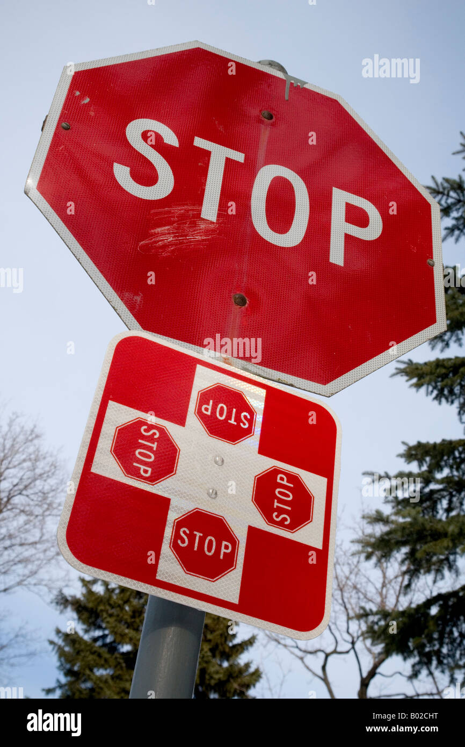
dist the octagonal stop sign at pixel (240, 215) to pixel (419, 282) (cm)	32
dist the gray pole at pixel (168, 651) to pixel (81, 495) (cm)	21
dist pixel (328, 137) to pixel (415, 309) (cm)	35
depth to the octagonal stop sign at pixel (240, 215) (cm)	133
